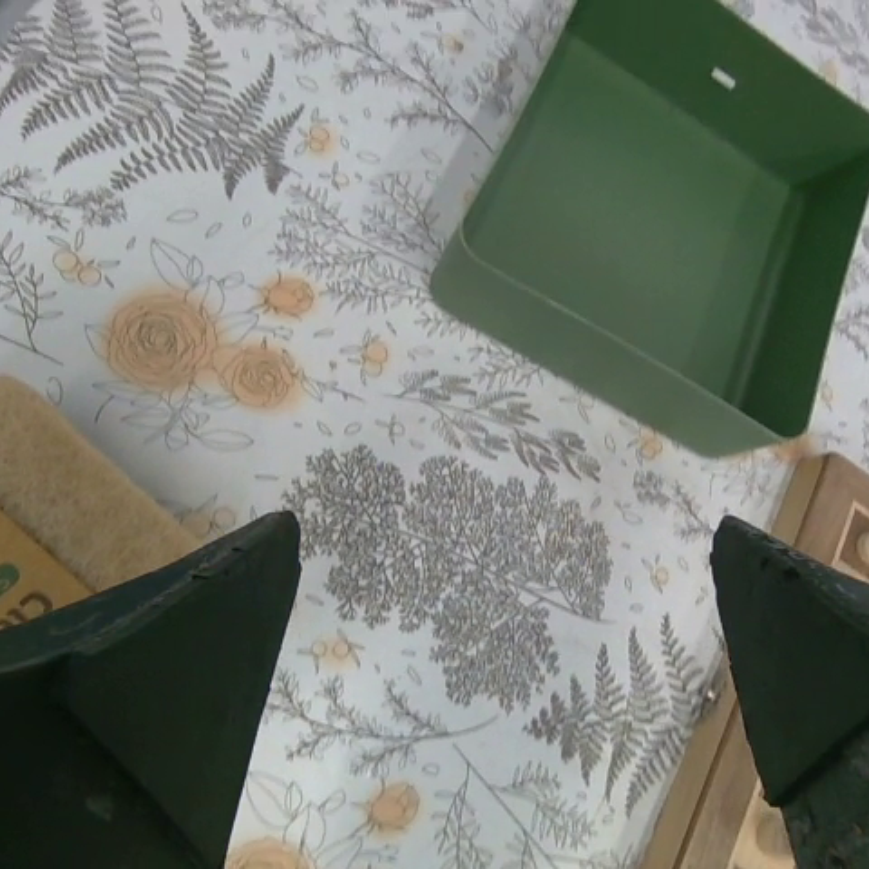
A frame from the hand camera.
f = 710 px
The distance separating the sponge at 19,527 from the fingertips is 16.3 centimeters.
